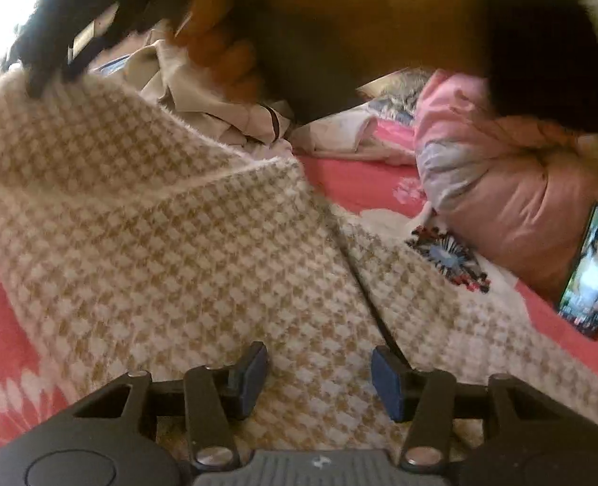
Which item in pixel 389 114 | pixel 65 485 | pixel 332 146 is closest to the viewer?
pixel 65 485

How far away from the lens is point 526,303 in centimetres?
31.1

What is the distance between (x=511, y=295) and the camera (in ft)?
1.051

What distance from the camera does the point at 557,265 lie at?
319 millimetres

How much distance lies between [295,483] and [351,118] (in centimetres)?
58.9

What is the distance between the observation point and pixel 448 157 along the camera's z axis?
0.355 metres

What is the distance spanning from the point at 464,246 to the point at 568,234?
0.131 metres

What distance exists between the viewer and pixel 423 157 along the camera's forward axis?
1.268ft

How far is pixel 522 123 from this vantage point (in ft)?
0.990

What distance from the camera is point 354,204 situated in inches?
16.00

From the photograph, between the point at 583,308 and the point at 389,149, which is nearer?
the point at 583,308

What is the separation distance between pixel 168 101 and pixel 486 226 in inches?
14.85

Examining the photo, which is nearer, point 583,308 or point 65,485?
point 65,485

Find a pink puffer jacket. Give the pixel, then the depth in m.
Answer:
(530, 212), 0.318 m

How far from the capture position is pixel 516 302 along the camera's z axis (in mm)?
311

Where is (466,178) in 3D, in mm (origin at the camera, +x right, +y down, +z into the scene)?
(186, -74, 354)

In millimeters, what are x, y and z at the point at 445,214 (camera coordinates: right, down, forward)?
(168, -34, 378)

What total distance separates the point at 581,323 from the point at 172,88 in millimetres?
533
